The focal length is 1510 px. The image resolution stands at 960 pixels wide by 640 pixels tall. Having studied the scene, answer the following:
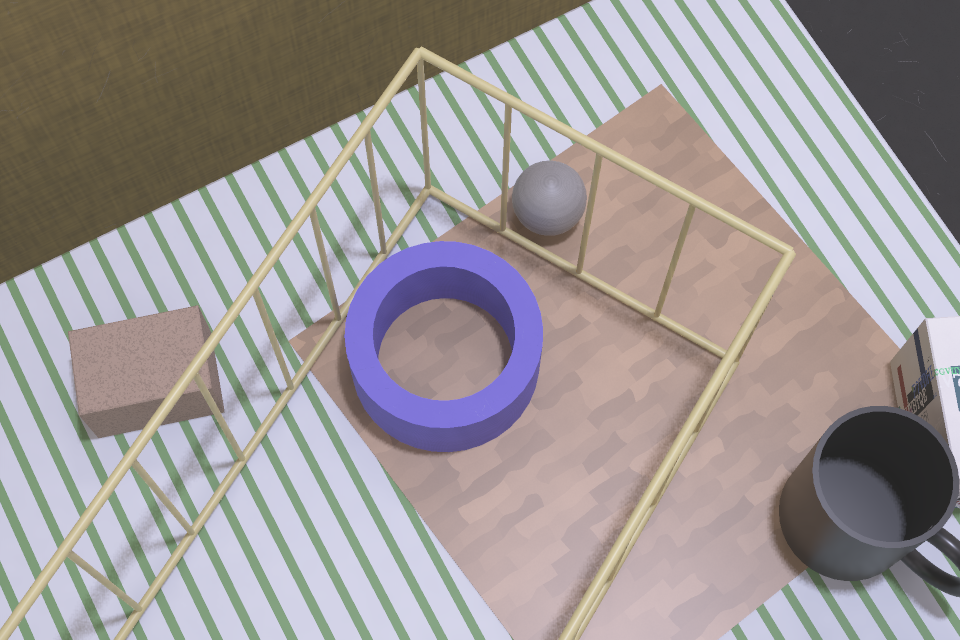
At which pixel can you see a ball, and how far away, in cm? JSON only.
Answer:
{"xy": [549, 198], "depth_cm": 83.9}

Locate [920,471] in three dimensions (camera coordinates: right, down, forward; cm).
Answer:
(22.9, 7.9, 78.2)

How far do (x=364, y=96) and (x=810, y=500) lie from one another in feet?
1.943

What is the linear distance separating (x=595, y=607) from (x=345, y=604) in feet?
0.436

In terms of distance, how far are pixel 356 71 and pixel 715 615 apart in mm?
553

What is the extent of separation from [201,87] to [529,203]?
34.0cm

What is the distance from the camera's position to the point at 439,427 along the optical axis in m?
0.786

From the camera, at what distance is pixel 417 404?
79.0 centimetres

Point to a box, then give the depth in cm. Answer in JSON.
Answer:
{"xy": [141, 370], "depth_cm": 79.9}

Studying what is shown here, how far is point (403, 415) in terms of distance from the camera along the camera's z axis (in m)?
0.788

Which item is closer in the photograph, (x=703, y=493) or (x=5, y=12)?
(x=703, y=493)

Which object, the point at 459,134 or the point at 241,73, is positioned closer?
the point at 459,134

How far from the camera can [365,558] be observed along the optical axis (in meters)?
0.811

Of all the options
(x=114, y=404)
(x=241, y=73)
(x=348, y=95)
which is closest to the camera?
(x=114, y=404)

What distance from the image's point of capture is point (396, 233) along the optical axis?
2.852 ft

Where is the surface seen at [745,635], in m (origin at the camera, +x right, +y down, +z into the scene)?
(0.141, 0.167, 0.798)

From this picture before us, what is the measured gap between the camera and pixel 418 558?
0.812 m

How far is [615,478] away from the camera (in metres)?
0.826

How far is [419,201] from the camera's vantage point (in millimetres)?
876
